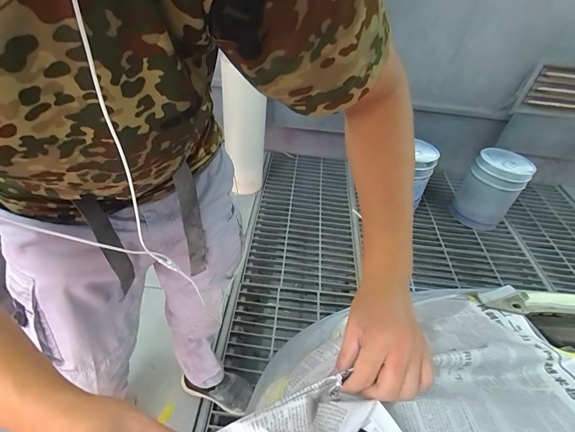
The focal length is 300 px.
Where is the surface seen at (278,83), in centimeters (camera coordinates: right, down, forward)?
(-0.9, -12.6, 29.0)

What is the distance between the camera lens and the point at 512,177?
4.808 feet

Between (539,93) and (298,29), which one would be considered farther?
(539,93)

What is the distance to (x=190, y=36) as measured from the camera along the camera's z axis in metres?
0.246

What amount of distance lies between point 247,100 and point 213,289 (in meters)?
1.016

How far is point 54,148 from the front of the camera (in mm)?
261

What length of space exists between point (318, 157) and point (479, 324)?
5.494 ft

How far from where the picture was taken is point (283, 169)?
1.950 m

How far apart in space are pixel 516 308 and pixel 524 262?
1.314 meters

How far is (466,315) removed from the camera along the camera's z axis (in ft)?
1.514

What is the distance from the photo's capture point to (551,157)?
1828 mm

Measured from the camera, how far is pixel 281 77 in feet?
0.929

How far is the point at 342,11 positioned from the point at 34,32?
0.217 m

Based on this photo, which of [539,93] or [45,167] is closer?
[45,167]

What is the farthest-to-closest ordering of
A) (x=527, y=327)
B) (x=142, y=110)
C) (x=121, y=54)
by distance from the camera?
1. (x=527, y=327)
2. (x=142, y=110)
3. (x=121, y=54)

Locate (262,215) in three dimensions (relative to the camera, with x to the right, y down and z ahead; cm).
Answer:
(-13.4, -0.5, 165.0)

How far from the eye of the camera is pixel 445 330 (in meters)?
0.417

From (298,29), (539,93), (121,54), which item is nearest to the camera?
(121,54)

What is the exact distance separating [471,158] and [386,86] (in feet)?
5.893

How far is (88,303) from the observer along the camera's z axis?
0.525 meters

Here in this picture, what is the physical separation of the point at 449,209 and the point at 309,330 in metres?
1.496

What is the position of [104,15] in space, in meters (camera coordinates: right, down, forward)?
(-0.119, -0.131, 0.199)

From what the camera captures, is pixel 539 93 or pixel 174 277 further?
pixel 539 93
